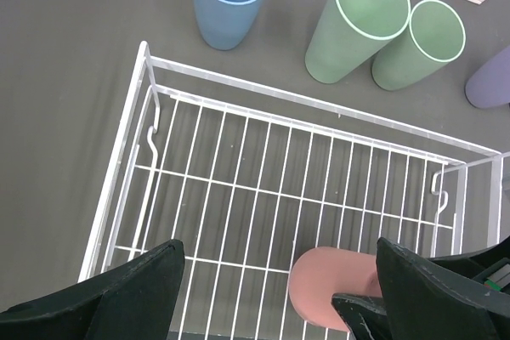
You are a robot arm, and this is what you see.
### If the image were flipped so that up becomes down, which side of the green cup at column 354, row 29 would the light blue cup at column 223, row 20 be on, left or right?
left

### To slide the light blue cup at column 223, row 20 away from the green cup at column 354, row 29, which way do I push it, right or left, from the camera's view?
left

